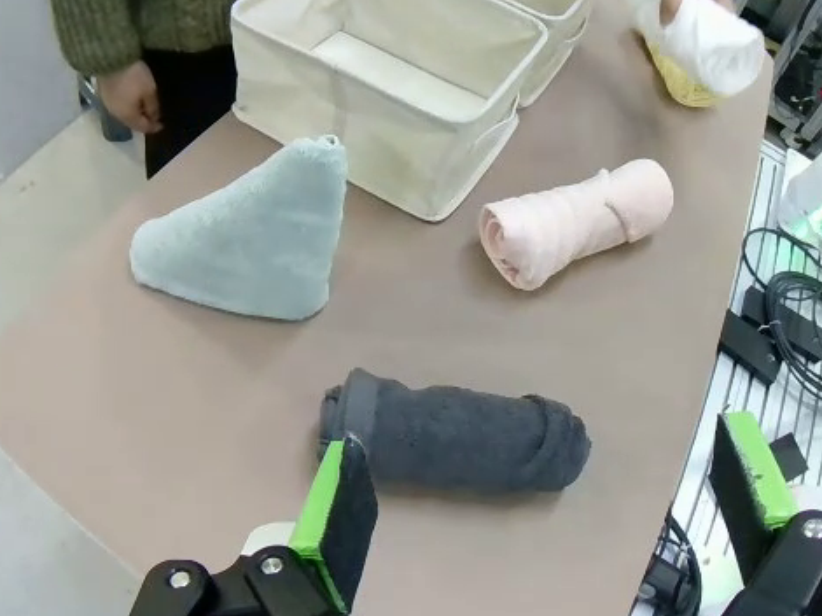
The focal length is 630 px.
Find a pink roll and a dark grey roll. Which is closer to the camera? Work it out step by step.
Pink roll: at (534, 233), depth: about 57.4 cm
Dark grey roll: at (436, 436), depth: about 44.2 cm
Depths: 44.2 < 57.4
Answer: dark grey roll
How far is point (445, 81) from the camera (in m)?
0.773
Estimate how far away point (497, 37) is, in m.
0.699
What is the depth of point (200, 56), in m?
0.736
